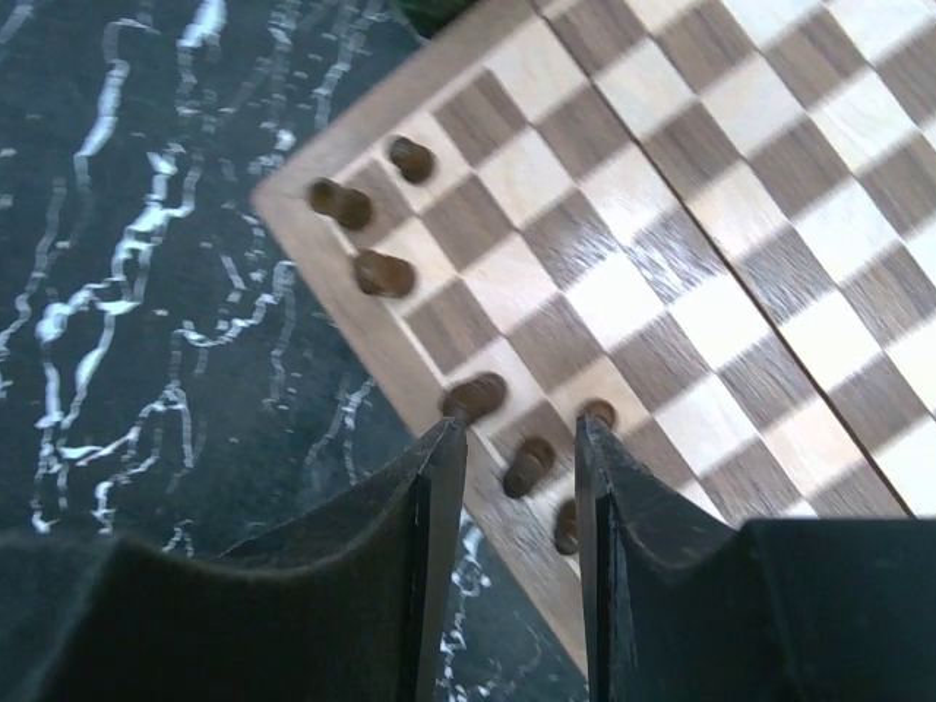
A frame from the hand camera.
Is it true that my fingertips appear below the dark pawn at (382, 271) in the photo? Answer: Yes.
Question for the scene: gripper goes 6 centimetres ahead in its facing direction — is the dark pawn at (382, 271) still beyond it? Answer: Yes.
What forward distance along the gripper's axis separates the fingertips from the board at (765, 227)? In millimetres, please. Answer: Still 113 millimetres.
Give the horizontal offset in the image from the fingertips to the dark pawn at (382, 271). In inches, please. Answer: About 2.1 inches to the left.
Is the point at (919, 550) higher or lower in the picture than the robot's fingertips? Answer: The point at (919, 550) is lower in the picture.
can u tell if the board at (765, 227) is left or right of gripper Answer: From what I can see, right.
